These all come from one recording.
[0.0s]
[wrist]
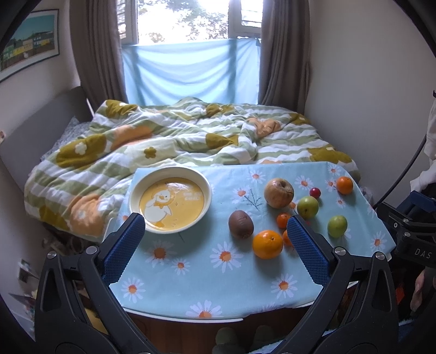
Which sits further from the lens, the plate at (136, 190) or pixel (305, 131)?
pixel (305, 131)
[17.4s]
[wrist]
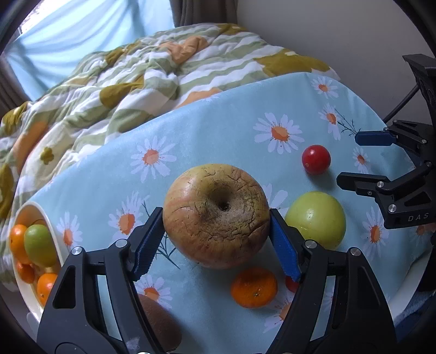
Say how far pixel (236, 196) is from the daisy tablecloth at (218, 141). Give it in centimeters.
9.2 cm
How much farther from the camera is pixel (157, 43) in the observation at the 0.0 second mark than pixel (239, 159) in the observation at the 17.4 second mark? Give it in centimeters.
98.0 cm
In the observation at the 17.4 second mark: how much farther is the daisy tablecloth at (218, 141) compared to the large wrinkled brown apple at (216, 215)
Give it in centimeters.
8.9 cm
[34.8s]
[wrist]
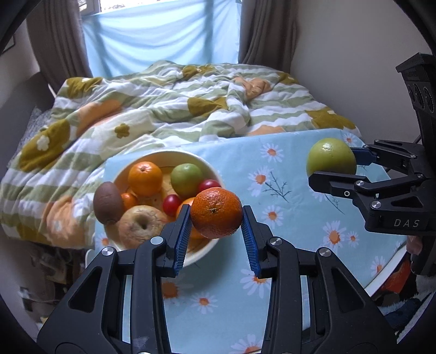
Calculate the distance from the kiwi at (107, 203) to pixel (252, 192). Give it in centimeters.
22.9 cm
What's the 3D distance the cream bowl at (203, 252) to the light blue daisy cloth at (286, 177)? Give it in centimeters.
20.7 cm
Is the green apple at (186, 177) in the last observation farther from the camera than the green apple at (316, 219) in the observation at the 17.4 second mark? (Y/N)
Y
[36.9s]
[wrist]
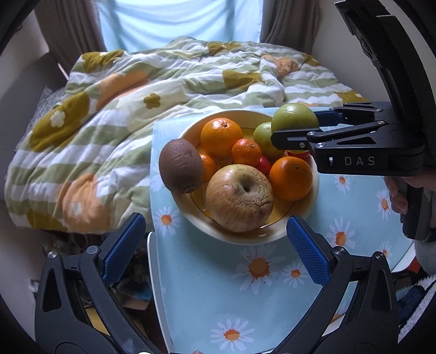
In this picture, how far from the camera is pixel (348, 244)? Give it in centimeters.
17.3 cm
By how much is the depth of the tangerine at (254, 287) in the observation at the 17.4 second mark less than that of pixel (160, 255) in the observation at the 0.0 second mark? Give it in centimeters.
19.7 cm
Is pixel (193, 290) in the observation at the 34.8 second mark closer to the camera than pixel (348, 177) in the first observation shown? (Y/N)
Y
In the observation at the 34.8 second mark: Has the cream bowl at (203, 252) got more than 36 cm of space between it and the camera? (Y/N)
N
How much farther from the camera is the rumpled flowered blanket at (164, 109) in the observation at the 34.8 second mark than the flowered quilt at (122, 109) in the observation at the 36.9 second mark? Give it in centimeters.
14.5 cm
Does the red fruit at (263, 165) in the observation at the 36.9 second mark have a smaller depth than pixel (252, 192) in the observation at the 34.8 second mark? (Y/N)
Y
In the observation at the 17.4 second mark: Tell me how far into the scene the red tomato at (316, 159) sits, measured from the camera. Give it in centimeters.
14.1 cm
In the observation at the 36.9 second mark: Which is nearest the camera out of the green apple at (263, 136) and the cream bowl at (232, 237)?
the cream bowl
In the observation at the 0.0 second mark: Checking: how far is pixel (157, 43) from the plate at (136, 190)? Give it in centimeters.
143.8 cm
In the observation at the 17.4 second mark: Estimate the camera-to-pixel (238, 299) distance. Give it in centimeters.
9.3 cm
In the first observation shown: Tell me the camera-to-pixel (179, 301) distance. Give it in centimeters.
21.7 cm
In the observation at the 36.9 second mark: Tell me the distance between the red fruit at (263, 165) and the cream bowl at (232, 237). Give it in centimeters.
9.6 cm
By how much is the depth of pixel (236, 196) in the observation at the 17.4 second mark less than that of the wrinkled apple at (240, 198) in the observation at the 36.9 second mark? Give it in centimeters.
4.9 cm
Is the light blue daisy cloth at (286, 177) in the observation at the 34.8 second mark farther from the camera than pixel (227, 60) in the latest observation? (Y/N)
N
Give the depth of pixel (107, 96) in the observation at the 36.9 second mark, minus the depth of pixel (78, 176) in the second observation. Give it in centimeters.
38.2 cm
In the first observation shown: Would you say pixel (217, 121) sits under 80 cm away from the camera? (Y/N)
N
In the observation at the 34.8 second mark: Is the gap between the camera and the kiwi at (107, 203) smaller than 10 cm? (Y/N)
N
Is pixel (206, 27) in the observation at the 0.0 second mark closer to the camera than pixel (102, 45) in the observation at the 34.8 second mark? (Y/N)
N
